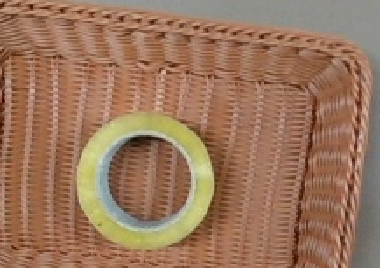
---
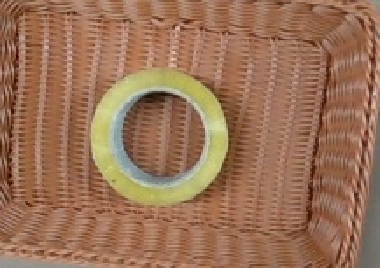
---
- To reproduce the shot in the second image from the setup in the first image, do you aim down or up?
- Down.
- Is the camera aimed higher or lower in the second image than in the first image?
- Lower.
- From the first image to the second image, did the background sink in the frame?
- No.
